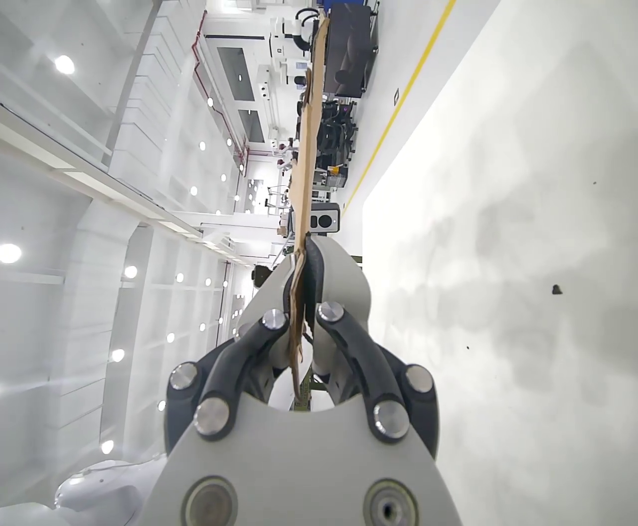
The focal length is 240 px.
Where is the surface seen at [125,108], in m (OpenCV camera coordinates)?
(-3.260, -2.554, 3.886)

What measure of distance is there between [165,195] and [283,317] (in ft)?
18.847

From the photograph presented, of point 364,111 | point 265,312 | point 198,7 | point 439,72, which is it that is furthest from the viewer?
point 198,7

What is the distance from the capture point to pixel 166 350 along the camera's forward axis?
5.014 meters

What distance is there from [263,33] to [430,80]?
5186 mm

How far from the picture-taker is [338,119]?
3.192 metres

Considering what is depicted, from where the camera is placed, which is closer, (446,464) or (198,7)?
(446,464)

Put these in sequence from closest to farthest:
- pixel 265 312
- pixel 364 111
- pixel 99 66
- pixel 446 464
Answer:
pixel 265 312, pixel 446 464, pixel 364 111, pixel 99 66

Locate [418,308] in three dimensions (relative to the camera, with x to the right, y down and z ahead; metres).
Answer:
(0.166, 0.085, 0.364)

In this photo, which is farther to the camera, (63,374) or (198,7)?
(198,7)

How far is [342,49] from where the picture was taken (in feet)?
8.147

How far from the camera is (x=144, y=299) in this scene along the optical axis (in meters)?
4.469

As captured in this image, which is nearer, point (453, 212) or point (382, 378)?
point (382, 378)

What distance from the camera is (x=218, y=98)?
5.978m

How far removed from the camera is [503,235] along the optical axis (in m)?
0.214

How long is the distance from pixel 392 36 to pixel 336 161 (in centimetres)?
154.9

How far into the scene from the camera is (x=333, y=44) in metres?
2.459

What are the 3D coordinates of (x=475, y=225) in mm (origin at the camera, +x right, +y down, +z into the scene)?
(182, -32, 254)

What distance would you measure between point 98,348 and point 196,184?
409.4cm

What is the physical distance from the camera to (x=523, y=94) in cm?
19.0

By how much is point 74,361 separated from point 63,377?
0.829 ft

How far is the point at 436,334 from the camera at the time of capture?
0.312 metres

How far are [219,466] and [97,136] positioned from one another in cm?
533.8
